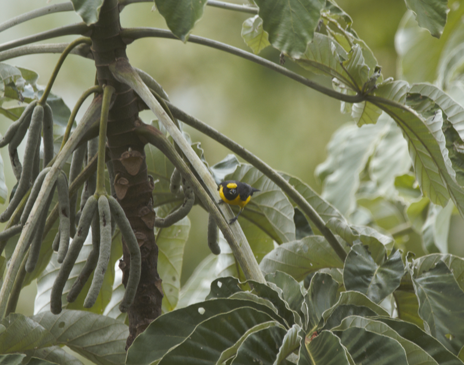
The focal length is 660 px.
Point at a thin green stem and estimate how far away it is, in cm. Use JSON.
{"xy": [240, 54], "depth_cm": 96.3}
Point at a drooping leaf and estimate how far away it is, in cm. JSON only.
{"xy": [172, 260], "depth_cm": 114.7}
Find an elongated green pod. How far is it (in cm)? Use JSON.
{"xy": [72, 255], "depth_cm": 77.6}
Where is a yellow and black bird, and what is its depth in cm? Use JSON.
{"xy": [235, 194], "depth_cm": 100.8}
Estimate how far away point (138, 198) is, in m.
0.911
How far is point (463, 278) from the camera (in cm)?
95.0
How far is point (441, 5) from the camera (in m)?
0.850
